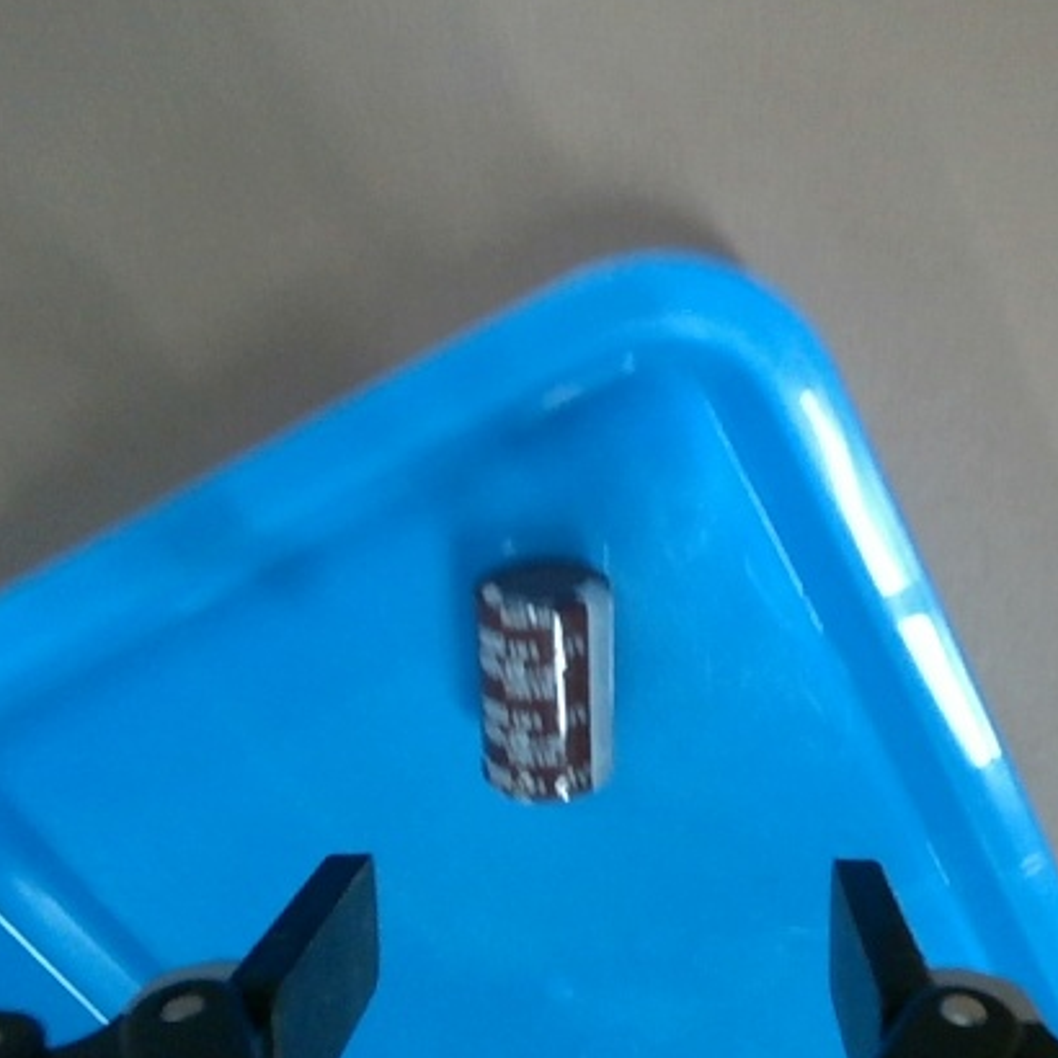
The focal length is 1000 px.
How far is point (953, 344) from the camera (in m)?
0.22
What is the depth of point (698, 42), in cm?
19.4
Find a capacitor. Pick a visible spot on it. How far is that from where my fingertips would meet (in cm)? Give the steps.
Where the fingertips would meet: pixel (600, 933), depth ~ 16.4 cm
Capacitor: pixel (540, 685), depth ~ 20.8 cm
Ahead = object depth - fingertip depth = 20.8 - 16.4 = 4.4 cm
Right of the fingertips ~ -1.5 cm
Down from the fingertips ~ -3.5 cm
Distance = sqrt(ahead**2 + right**2 + down**2) = sqrt(4.4**2 + (-1.5)**2 + (-3.5)**2) = 5.8 cm
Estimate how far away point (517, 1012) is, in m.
0.28
